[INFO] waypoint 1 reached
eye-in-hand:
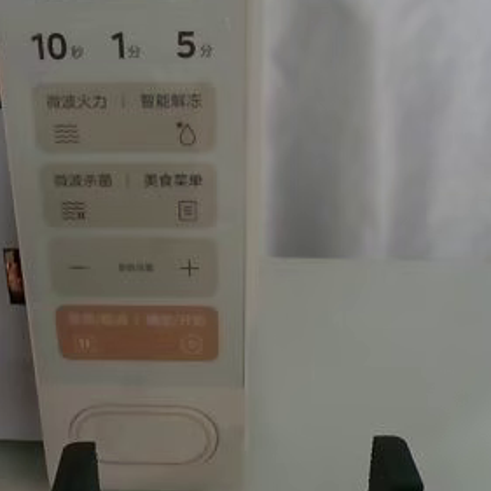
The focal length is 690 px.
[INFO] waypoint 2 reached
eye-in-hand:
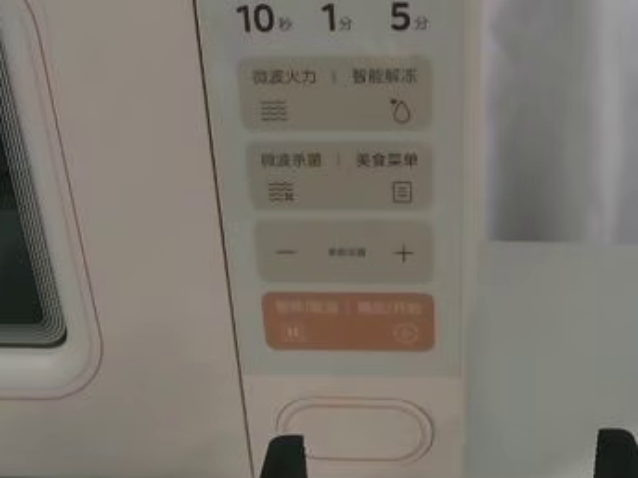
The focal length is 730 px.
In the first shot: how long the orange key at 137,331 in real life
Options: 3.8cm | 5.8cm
5.8cm
